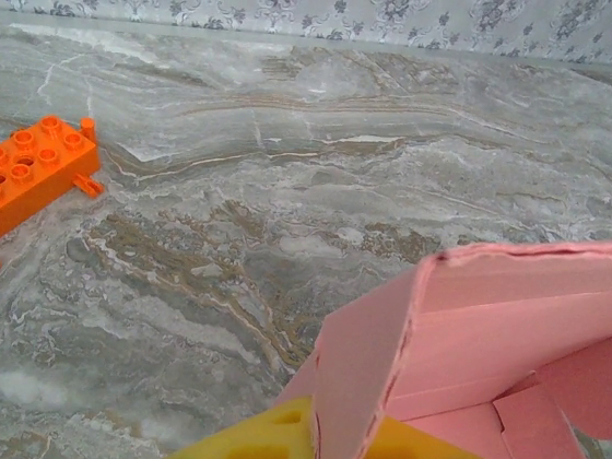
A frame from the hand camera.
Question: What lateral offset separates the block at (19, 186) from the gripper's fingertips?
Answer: left by 148mm

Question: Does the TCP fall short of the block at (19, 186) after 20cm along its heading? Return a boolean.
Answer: false

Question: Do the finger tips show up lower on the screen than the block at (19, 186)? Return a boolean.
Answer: true

